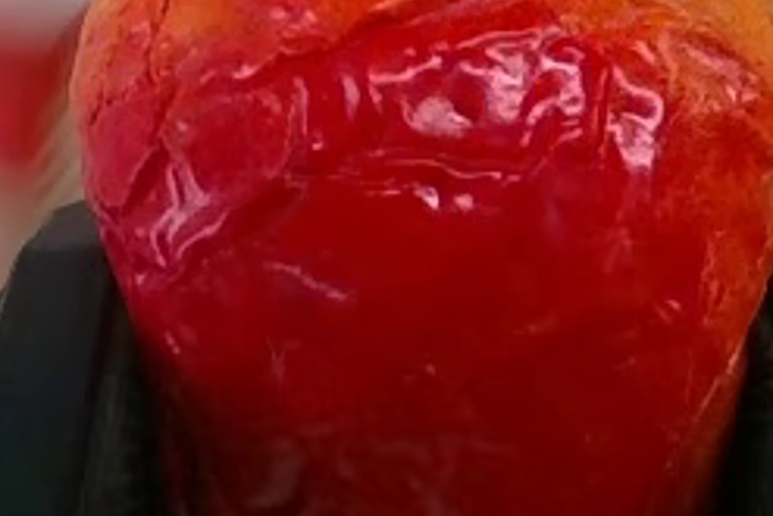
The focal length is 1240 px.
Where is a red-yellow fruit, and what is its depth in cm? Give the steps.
Position in the image: (445, 317)
Opposite edges: (162, 413), (745, 334)
Size in the image = sqrt((745 - 162)^2 + (413 - 334)^2) = 588 px
Physical size ≈ 3.3 cm
Distance from the camera = focal length * physical size / size in the image = 1240 * 3.3 / 588 = 7.0 cm
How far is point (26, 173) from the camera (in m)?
0.170
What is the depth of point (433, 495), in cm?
6.6
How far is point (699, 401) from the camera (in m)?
0.068
